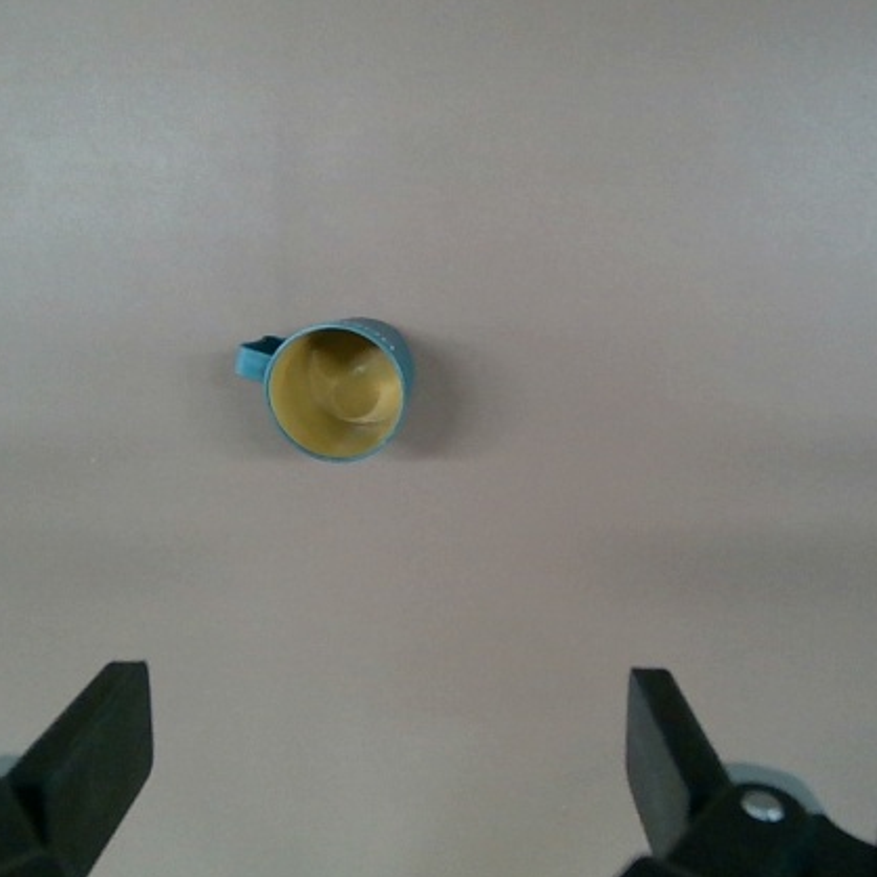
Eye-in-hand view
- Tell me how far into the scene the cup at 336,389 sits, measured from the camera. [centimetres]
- 55.8cm
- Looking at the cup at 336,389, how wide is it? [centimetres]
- 8.8cm
